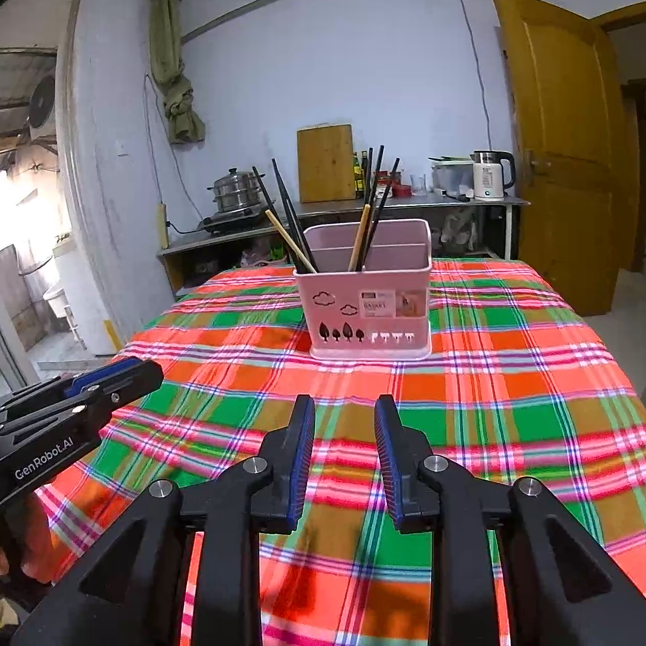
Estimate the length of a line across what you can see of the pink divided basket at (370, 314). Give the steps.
Real size ≈ 13.9 cm
Edges: (299, 289), (428, 289)
Apparent size = 428 − 299 = 129 px
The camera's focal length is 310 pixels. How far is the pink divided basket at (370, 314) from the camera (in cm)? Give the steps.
Depth = focal length × real size ÷ apparent size = 310 × 13.9 ÷ 129 = 33.4 cm
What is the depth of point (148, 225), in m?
1.306
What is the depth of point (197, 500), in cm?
6.6
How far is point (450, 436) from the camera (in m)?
0.249
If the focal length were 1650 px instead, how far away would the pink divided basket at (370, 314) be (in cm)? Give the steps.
Depth = focal length × real size ÷ apparent size = 1650 × 13.9 ÷ 129 = 177.8 cm
